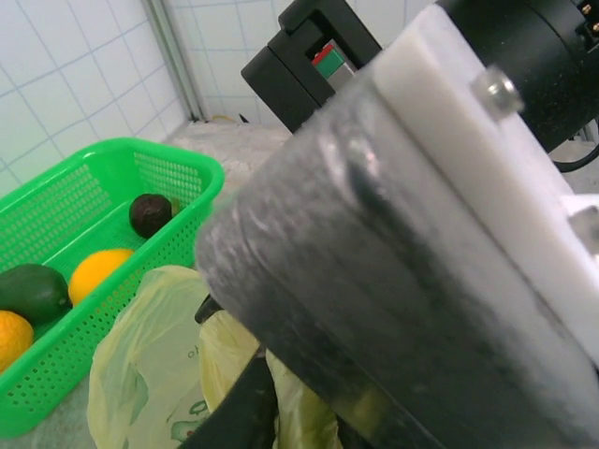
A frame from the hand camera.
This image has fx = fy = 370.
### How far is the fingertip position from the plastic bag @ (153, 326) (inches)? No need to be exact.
Roughly 3 inches.

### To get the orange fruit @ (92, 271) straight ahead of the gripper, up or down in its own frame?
Down.

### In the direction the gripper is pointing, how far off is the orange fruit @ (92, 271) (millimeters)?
Roughly 255 millimeters.

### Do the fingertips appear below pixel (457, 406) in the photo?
No.

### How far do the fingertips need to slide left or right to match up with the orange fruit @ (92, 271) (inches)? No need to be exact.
9 inches left.

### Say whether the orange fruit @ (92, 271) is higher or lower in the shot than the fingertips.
Higher.

